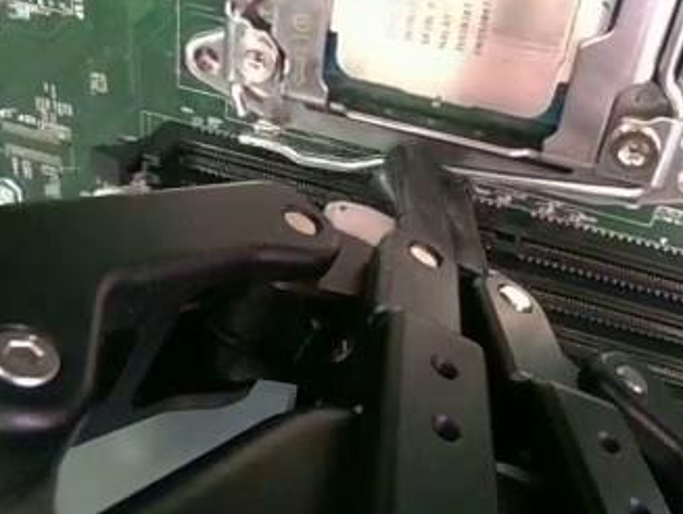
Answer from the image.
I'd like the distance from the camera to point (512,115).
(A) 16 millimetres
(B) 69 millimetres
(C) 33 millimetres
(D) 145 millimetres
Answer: (D) 145 millimetres
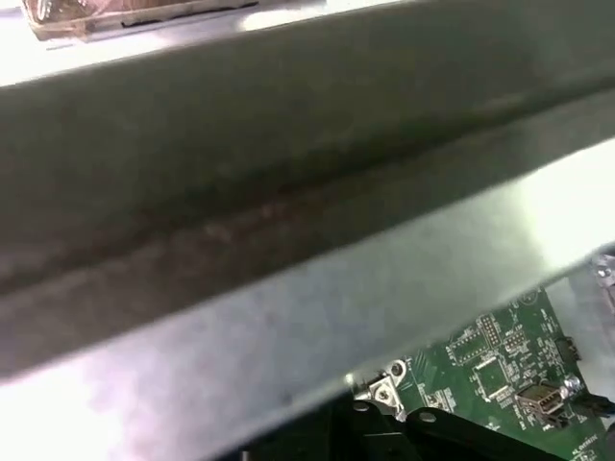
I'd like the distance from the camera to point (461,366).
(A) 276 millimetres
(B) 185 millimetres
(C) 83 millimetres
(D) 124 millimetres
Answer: (B) 185 millimetres
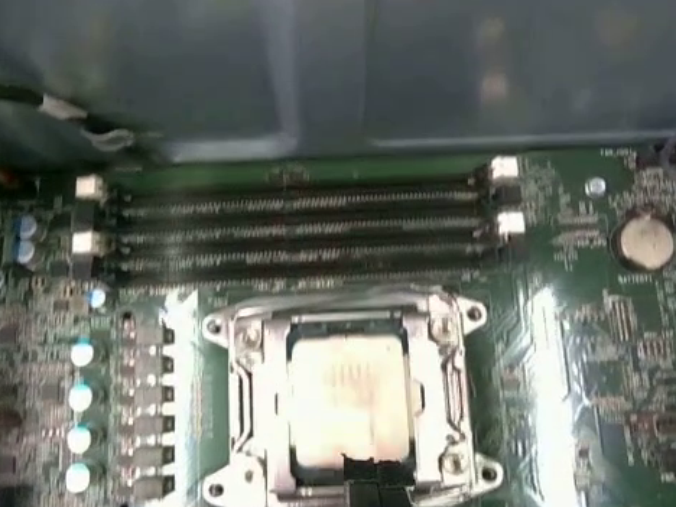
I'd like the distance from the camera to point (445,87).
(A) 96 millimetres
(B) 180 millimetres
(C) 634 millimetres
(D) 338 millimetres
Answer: (B) 180 millimetres
